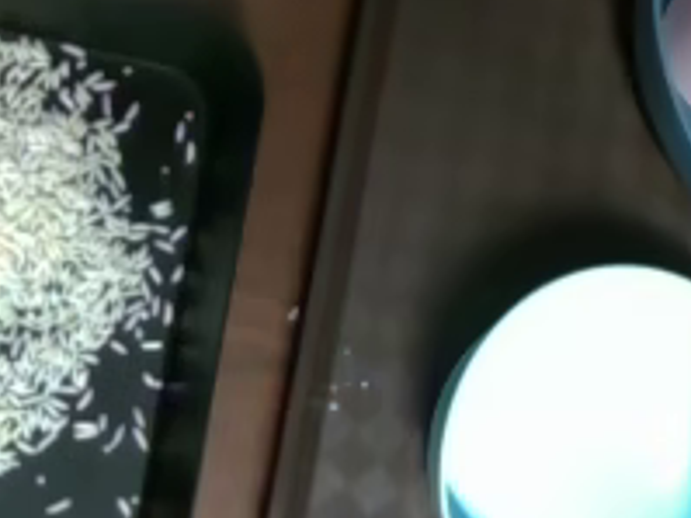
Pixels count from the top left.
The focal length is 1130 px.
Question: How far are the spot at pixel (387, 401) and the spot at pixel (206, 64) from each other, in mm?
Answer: 121 mm.

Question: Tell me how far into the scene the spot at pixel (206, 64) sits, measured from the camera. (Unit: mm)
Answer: 357 mm.

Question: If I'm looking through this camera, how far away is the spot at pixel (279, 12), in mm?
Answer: 366 mm.

